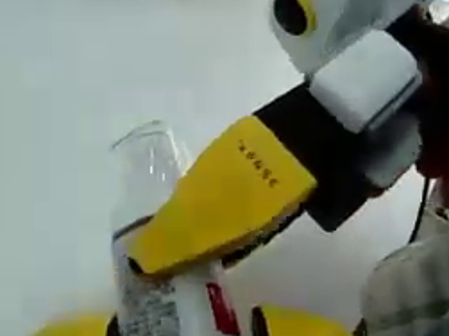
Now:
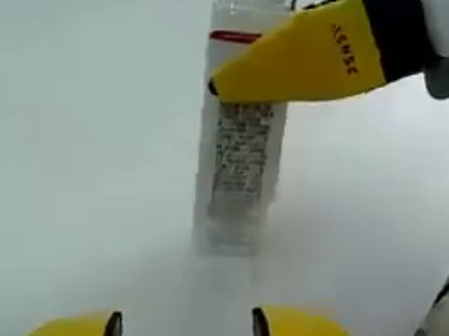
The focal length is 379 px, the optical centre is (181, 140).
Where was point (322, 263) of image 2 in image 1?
[286, 243]
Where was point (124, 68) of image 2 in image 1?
[92, 74]
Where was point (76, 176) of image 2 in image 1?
[53, 169]
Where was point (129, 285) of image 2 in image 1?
[109, 265]
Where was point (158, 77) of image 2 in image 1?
[123, 81]
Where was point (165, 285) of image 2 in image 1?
hidden
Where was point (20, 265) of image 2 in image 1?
[6, 250]
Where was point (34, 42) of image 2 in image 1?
[8, 50]
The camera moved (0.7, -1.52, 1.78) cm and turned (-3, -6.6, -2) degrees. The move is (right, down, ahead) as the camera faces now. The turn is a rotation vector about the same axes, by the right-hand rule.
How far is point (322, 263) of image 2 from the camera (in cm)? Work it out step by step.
In image 1: (286, 243)
Lens distortion: too large to triangulate
Estimated depth ≈ 19.7 cm
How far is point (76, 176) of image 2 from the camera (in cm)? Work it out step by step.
In image 1: (53, 169)
Lens distortion: too large to triangulate
Estimated depth ≈ 18.8 cm
